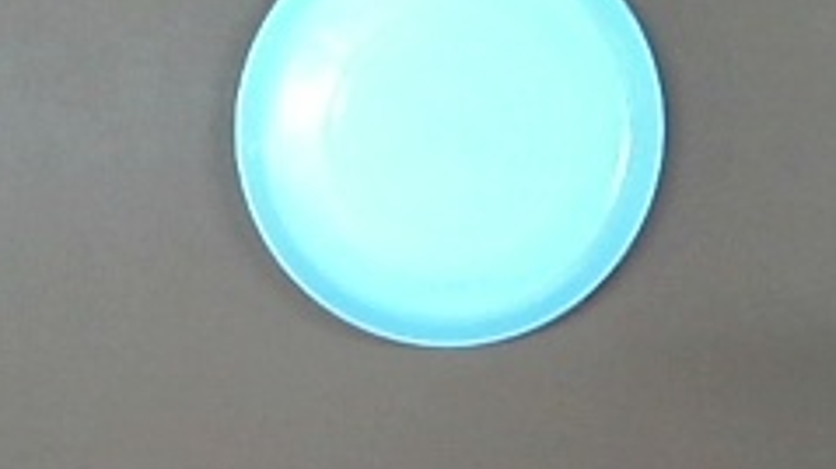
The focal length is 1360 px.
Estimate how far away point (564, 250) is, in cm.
60.2
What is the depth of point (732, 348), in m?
0.61
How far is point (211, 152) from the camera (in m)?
0.61
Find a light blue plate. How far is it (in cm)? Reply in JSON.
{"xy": [452, 117], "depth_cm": 59.7}
